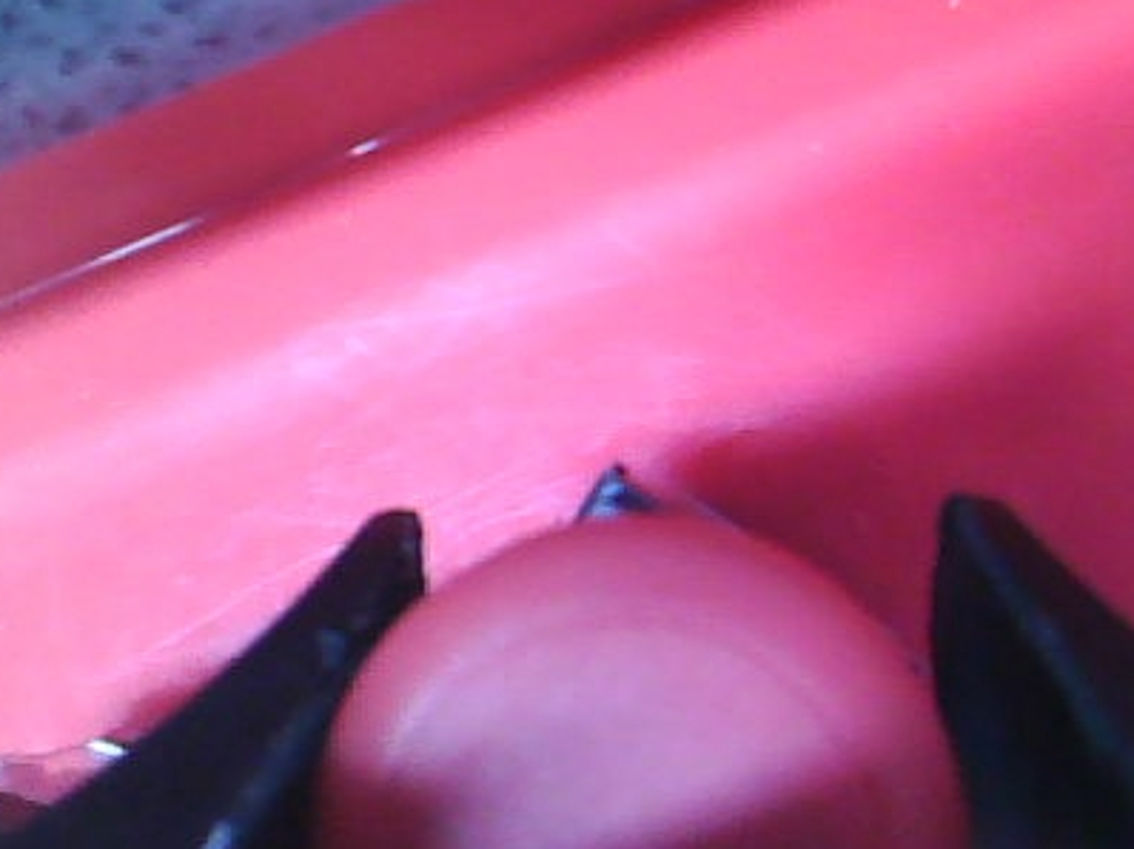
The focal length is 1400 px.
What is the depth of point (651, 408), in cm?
16.1
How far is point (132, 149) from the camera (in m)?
0.132
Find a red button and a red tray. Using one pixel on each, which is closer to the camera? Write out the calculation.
Red button: pixel (628, 747), depth ~ 7.5 cm
Red tray: pixel (545, 266), depth ~ 16.6 cm
Compare the depths: 7.5 < 16.6
Closer to the camera: red button
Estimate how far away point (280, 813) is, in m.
0.070
